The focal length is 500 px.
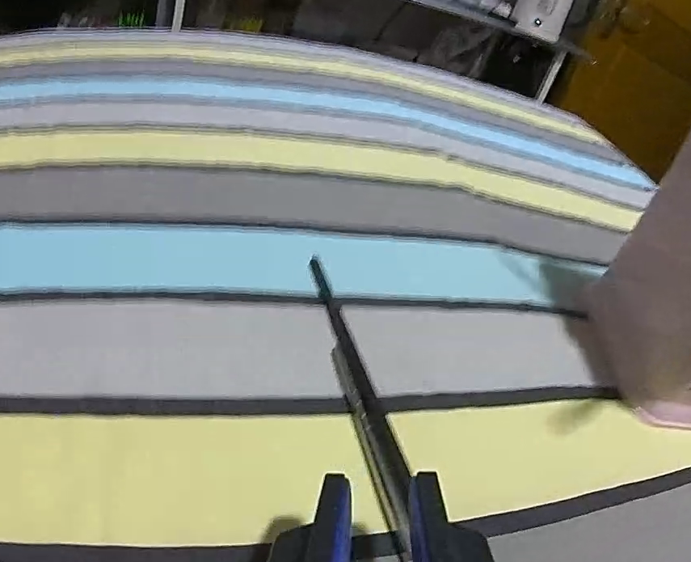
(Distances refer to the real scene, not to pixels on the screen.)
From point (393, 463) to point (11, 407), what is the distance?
0.131 metres

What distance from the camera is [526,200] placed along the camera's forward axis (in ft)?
1.098

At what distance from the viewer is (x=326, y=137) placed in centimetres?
32.4

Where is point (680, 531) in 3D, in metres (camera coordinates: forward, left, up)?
(0.154, -0.140, -0.100)

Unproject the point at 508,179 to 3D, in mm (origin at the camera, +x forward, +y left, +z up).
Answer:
(355, -120, 79)

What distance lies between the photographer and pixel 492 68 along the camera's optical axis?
61.36 inches

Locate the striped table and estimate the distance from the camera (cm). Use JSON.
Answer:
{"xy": [61, 258], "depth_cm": 19.0}

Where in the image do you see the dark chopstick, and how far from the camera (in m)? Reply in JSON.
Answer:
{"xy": [356, 383], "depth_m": 0.177}

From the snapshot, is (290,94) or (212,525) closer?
(212,525)

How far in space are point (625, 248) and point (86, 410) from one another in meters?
0.257

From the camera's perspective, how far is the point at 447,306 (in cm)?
22.2

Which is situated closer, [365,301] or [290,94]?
[365,301]

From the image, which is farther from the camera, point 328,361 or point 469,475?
point 328,361

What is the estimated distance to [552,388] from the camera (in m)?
0.198

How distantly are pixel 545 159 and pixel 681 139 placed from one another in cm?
164.8

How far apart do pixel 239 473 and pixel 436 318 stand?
0.364 feet

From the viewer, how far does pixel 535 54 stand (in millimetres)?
1366

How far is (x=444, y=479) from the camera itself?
15.5 centimetres

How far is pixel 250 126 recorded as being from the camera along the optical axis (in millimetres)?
314
